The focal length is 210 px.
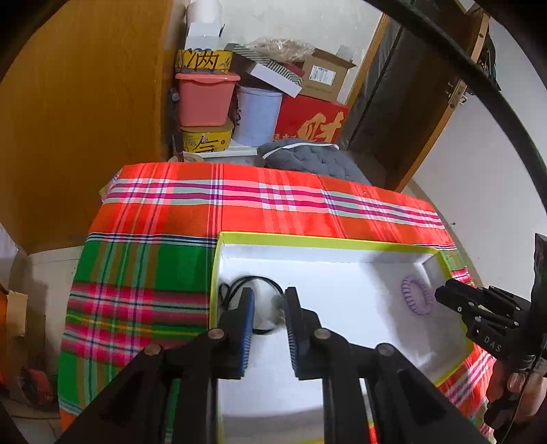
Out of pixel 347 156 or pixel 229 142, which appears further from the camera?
pixel 347 156

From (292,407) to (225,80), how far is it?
0.788 metres

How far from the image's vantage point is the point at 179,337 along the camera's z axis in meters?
0.129

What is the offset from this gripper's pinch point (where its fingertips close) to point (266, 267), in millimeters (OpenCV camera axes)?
(-4, -10, 47)

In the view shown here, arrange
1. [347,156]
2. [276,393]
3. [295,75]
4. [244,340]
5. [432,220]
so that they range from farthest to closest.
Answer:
[347,156]
[295,75]
[432,220]
[276,393]
[244,340]

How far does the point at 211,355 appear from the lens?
6.2 centimetres

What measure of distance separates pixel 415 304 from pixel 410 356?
61 millimetres

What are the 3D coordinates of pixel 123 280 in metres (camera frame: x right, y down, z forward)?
(-0.122, 0.035, 0.140)

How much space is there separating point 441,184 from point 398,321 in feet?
6.058

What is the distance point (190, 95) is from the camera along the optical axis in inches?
21.18

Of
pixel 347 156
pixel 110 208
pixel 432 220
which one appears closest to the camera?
pixel 110 208

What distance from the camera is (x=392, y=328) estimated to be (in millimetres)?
170

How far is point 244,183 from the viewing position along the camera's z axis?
24.4 centimetres

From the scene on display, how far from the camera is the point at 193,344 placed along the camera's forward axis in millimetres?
68

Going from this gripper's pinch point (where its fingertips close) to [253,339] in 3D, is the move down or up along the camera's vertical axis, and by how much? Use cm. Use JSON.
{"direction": "down", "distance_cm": 3.8}

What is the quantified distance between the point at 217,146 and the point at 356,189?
60.9 centimetres

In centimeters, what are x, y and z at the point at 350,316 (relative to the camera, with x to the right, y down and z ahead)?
(7.0, 7.0, 16.8)

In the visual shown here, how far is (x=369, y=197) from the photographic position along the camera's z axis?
0.984 feet

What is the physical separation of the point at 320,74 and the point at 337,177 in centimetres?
51.7

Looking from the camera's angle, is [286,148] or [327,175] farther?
[286,148]

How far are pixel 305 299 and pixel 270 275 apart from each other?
36mm

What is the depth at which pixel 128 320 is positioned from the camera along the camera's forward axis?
12.3cm

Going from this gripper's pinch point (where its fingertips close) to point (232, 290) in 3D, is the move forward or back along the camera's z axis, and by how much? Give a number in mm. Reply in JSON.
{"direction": "forward", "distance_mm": 28}

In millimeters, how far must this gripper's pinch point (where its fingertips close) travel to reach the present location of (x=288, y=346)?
48

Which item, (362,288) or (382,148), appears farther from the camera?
(382,148)

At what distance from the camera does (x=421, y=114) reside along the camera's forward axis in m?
1.194

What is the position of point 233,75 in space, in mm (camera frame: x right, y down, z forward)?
(-130, -560, 554)
